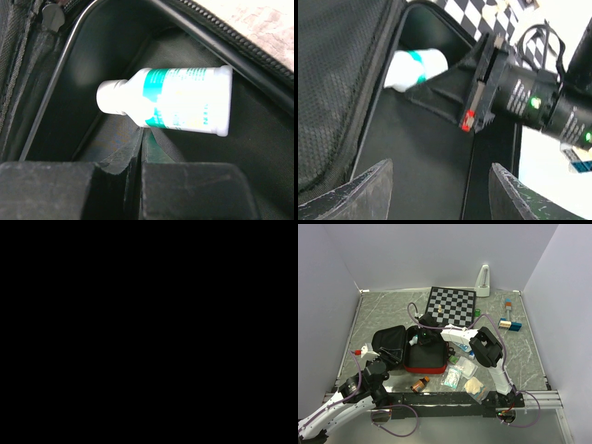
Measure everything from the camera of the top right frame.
fingertip plane to the tray at [417, 169]	0.117 m
the tray at [417, 169] horizontal side vs hand	Left
